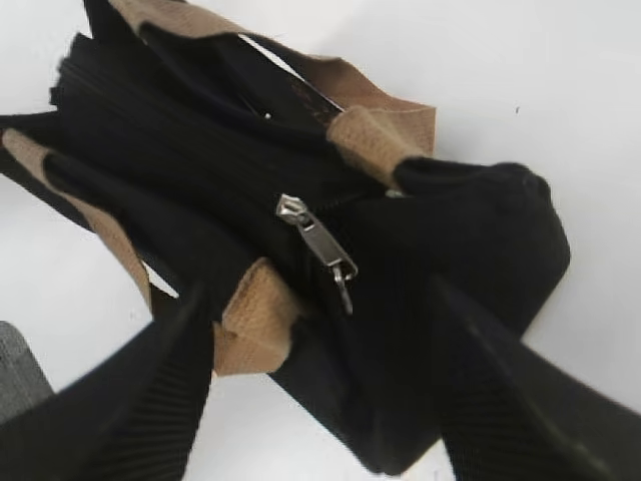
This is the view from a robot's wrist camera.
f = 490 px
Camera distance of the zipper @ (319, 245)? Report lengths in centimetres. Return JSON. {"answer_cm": 19.6}
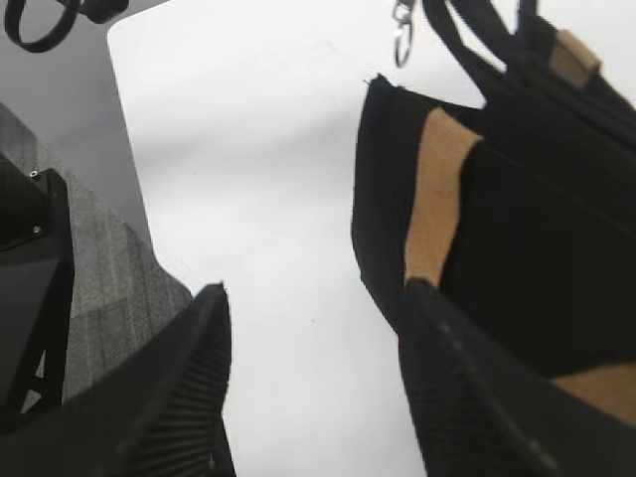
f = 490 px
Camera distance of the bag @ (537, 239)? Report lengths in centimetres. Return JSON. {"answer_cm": 20.5}
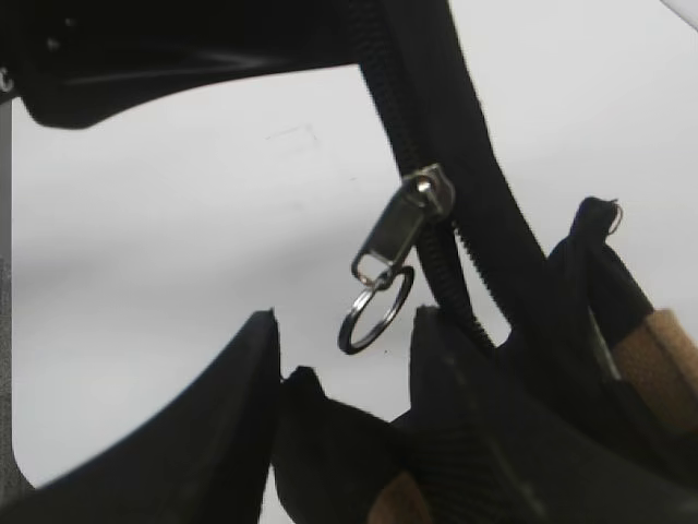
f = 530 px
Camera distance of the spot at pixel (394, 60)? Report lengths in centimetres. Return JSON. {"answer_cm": 10.0}
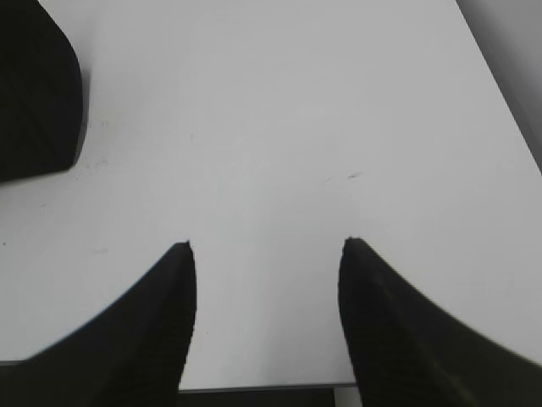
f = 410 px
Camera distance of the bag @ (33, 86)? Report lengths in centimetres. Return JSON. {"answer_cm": 35.7}
